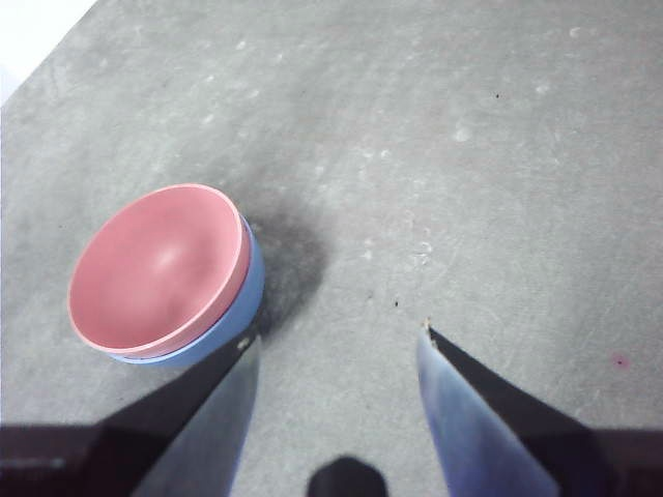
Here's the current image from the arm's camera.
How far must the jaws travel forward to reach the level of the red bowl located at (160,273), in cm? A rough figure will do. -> About 27 cm
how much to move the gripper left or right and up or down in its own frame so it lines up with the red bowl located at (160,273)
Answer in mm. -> Left 163 mm, down 105 mm
